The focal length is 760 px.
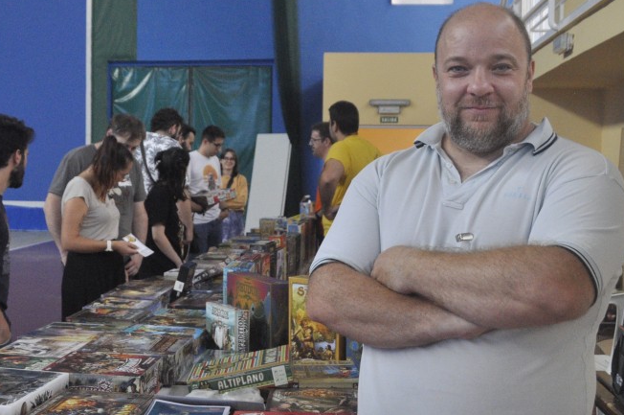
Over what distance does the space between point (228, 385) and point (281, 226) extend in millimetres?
3298

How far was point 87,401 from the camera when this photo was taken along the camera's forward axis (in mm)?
2019

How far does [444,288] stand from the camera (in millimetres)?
1309

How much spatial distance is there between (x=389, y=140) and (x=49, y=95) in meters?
6.01

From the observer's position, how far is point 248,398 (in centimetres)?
214

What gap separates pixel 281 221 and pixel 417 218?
13.8 ft

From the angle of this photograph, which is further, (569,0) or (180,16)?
(180,16)

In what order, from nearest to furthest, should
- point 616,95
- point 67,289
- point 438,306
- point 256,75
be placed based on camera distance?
point 438,306 → point 67,289 → point 616,95 → point 256,75

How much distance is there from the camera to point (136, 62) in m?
11.8

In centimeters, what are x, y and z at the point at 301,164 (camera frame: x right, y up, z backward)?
(-16, 63, -1101)

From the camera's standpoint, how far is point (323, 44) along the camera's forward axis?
11269 millimetres

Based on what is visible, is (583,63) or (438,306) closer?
(438,306)

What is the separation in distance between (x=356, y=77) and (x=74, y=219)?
6.31m

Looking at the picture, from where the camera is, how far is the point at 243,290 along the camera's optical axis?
275cm

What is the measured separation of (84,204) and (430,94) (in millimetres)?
6287

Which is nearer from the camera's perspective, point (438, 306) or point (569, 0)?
point (438, 306)

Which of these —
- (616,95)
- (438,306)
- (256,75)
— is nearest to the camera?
(438,306)

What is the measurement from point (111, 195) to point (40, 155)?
902cm

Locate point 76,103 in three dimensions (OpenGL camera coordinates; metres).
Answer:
(-3.83, 1.68, -11.98)

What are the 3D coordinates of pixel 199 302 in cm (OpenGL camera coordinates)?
(-50, -42, -333)

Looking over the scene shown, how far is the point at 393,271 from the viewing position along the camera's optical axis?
1.39 metres

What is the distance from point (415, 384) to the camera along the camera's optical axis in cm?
136

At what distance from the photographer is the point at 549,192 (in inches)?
54.2
